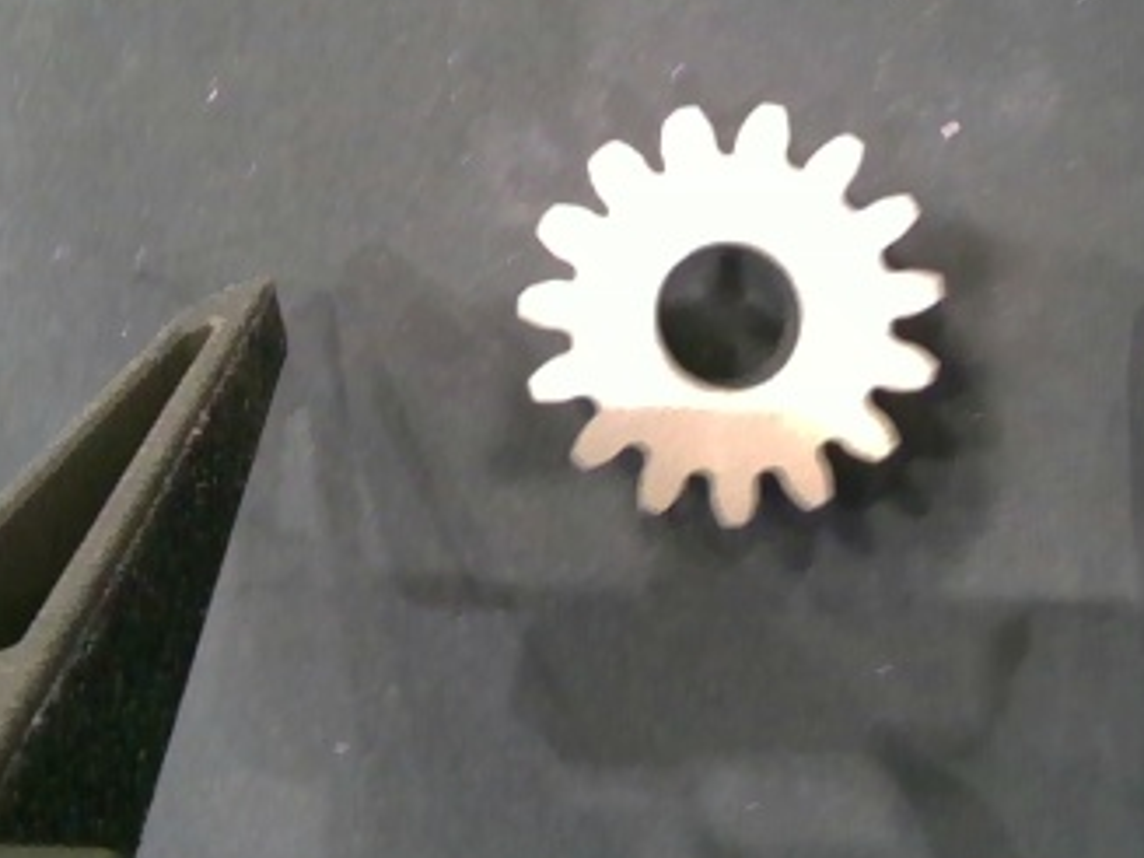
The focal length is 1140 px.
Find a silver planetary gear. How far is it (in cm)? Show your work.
Position in the image: (757, 201)
Edge pixels: (606, 149), (827, 443)
Span in the image = sqrt((827 - 606)^2 + (443 - 149)^2) = 368 px
Actual span: about 3.7 cm
Distance from the camera = focal length * actual span / span in the image = 1140 * 3.7 / 368 = 11.5 cm
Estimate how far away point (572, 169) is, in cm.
13.8
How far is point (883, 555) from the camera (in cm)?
14.0
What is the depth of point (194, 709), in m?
0.143
